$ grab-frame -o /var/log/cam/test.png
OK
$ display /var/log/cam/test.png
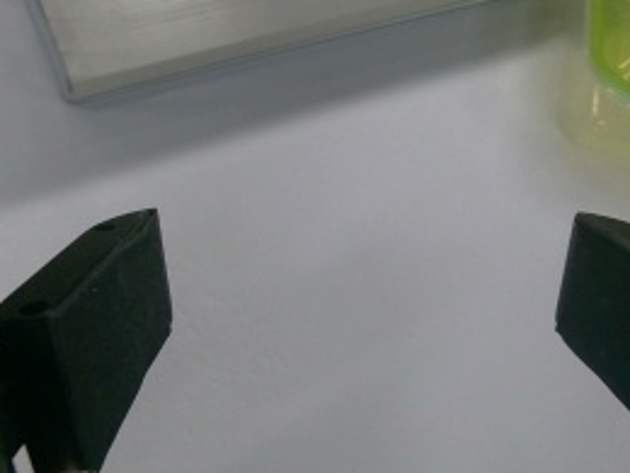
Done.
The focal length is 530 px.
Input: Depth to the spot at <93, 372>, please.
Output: approx. 3.1 inches
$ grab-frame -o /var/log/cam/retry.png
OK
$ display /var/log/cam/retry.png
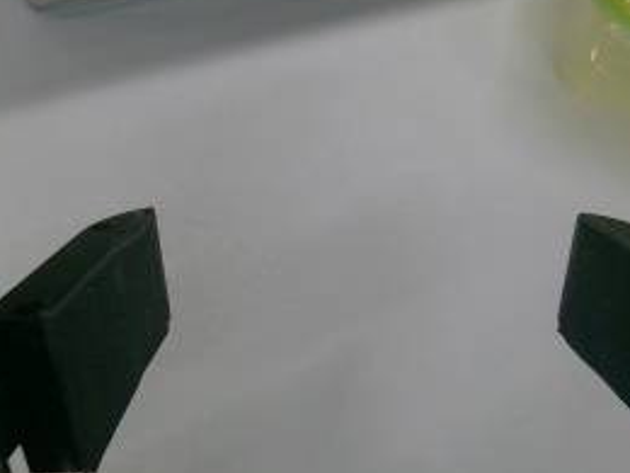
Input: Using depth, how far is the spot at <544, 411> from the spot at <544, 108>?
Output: approx. 5.5 inches
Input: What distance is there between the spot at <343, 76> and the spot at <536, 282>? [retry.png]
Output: approx. 4.7 inches
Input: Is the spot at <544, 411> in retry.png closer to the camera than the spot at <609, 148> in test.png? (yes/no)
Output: yes
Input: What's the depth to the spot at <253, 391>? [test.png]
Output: approx. 7.5 inches
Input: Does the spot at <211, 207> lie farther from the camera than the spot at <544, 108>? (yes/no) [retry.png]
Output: no
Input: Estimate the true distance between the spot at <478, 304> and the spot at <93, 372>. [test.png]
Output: approx. 6.8 inches
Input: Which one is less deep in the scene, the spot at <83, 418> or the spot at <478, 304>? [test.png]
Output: the spot at <83, 418>
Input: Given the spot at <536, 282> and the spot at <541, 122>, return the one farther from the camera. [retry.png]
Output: the spot at <541, 122>
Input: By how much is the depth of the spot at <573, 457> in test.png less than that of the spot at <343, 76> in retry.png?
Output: 1.8 inches
